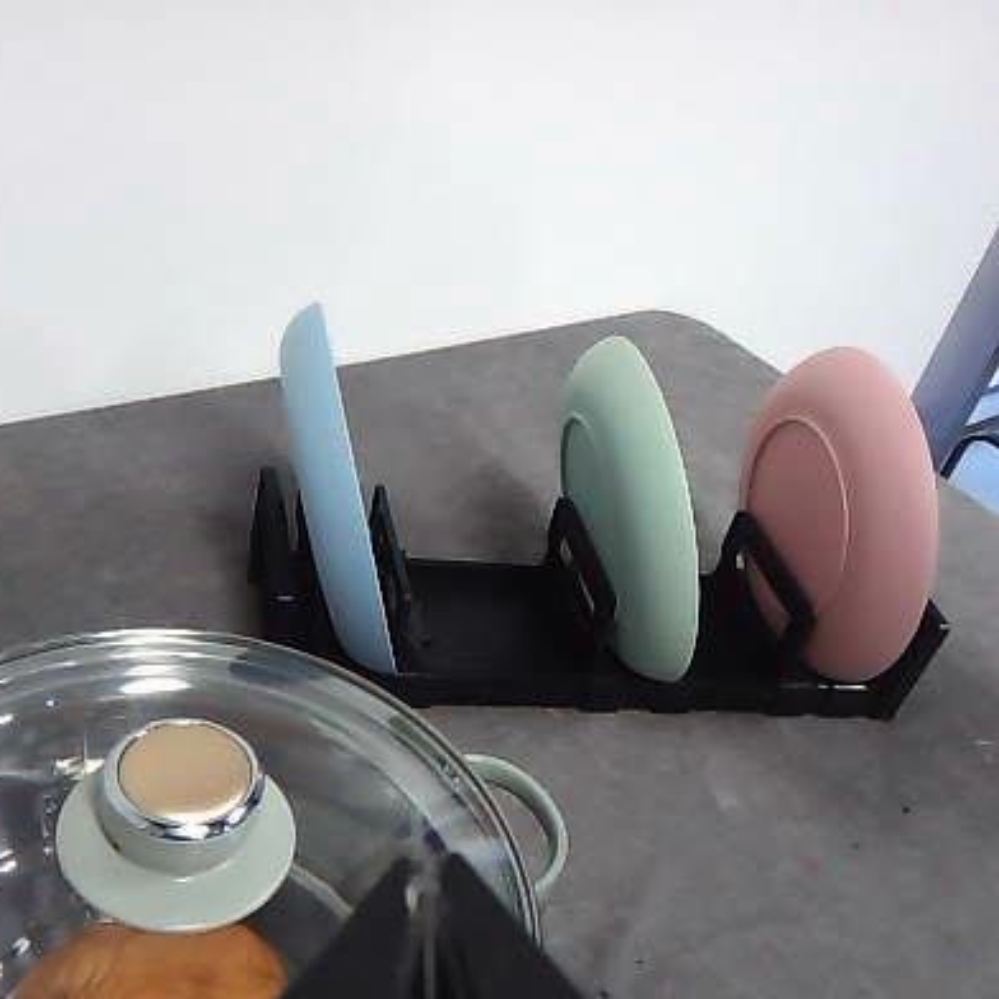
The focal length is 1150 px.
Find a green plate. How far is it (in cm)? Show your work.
Location: (623, 470)
Opposite edges: (587, 352), (682, 677)
Size in the image = √((682 - 587)² + (677 - 352)²) = 339 px
Physical size ≈ 19.2 cm
Distance from the camera = focal length × physical size / size in the image = 1150 × 19.2 / 339 = 65.1 cm
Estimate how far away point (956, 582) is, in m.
0.895
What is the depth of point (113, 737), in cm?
45.4
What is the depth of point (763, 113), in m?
1.082
